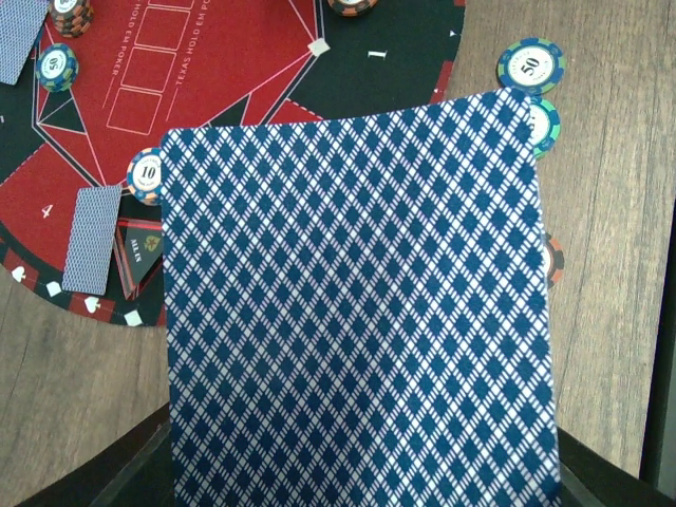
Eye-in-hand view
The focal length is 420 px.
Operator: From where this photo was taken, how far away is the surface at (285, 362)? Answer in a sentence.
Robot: The surface at (285, 362) sits about 2.6 inches away.
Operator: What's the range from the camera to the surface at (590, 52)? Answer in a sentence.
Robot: That's 10.1 inches.
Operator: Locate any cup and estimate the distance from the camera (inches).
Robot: This photo doesn't show any cup.
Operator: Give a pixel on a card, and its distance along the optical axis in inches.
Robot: (359, 306), 2.5 inches
